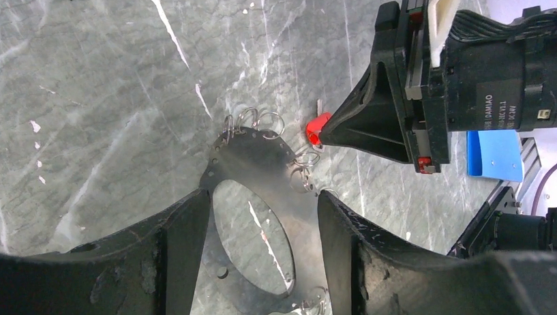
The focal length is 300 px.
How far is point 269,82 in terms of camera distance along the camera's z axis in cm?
25.7

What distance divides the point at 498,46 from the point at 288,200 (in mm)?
177

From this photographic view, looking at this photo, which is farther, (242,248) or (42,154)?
(242,248)

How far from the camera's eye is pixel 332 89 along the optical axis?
300mm

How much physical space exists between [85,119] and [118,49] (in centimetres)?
5.1

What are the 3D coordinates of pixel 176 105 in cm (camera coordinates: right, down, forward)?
(-7.3, -3.7, 21.0)

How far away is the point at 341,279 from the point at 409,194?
0.992 feet

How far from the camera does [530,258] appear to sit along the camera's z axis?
0.111 ft

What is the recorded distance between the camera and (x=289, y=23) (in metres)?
0.274

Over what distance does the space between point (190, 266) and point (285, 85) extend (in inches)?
7.46

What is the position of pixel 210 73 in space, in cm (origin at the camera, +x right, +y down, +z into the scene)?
(-5.3, -6.5, 22.6)

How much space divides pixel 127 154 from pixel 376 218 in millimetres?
256

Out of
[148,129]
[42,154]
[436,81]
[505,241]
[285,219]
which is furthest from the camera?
[505,241]

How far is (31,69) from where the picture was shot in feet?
0.539

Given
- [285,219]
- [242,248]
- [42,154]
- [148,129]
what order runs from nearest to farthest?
[42,154] → [148,129] → [242,248] → [285,219]

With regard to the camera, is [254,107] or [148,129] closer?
[148,129]

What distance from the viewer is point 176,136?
0.208 meters

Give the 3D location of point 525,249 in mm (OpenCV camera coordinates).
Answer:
(359, 134, 428)

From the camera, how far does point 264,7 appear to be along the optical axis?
259mm

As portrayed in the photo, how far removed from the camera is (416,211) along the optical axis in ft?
1.209

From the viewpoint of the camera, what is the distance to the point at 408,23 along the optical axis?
0.154m

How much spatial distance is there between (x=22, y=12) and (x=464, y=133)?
52.8 cm

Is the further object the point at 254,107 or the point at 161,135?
the point at 254,107
